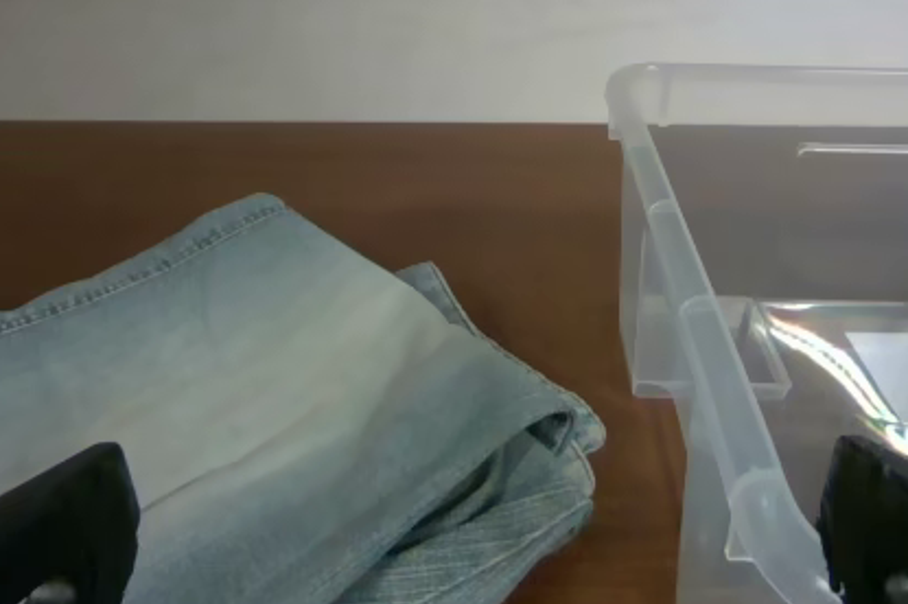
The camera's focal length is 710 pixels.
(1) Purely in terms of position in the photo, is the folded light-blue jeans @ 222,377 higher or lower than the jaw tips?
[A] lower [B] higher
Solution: B
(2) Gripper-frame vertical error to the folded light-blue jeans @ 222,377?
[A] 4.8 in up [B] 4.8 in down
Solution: B
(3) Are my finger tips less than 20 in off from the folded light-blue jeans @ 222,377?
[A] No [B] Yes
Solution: B
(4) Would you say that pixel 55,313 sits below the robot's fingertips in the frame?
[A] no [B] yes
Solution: A
